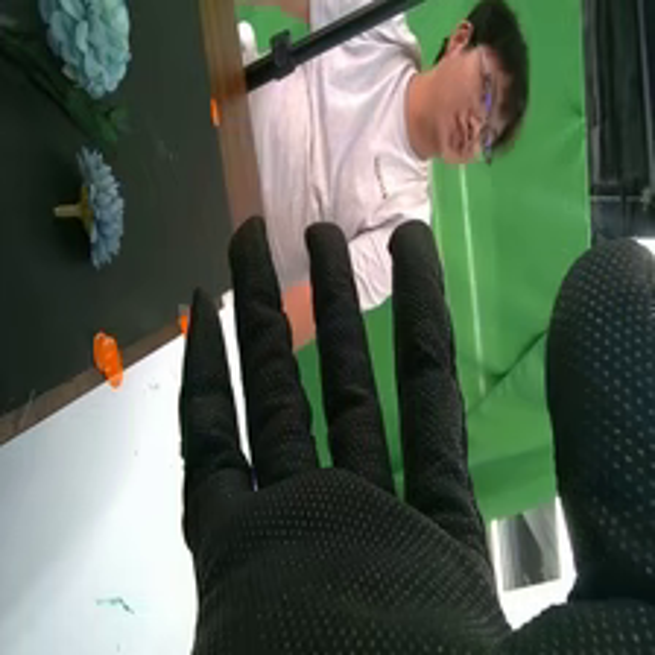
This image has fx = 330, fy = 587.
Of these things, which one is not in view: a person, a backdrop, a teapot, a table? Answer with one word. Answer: Teapot
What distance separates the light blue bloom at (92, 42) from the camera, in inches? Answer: approx. 7.0 inches
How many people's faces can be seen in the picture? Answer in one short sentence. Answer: There is one face in view.
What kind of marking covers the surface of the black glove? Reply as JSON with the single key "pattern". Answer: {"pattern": "small dots"}
